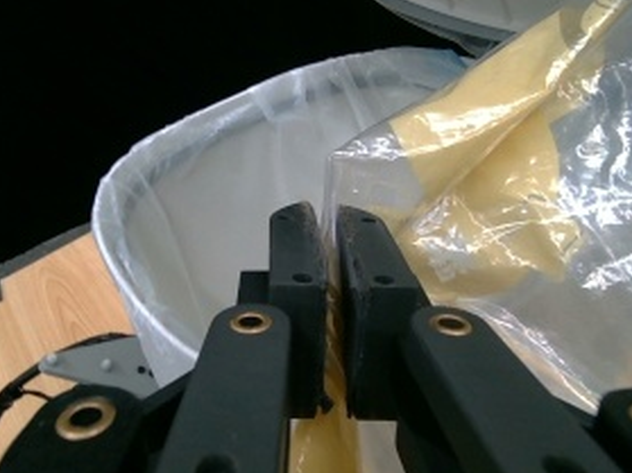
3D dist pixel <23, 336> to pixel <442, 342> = 531 mm
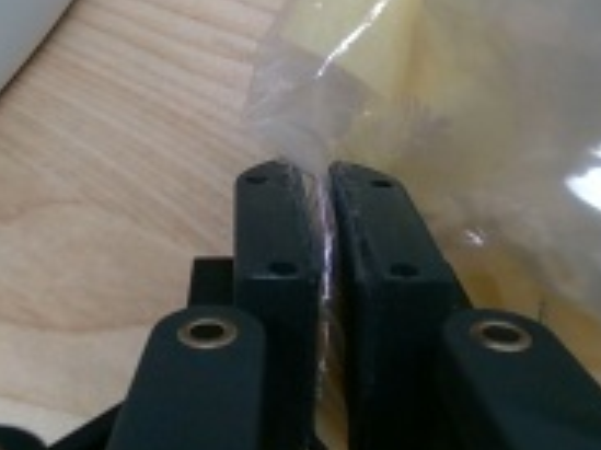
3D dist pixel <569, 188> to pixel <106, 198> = 76 mm
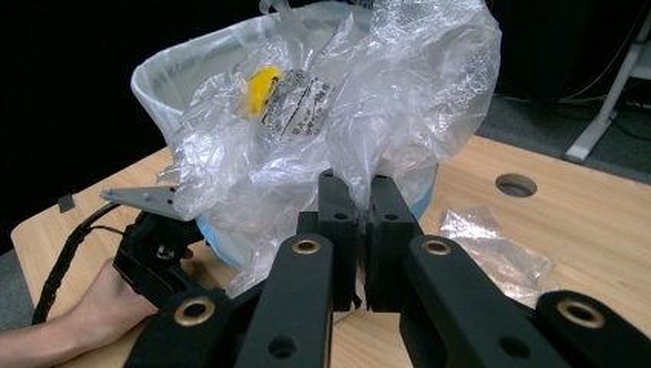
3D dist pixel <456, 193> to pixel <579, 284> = 164 mm
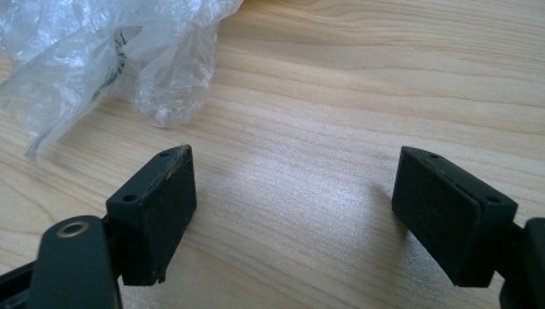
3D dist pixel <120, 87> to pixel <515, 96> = 178 mm
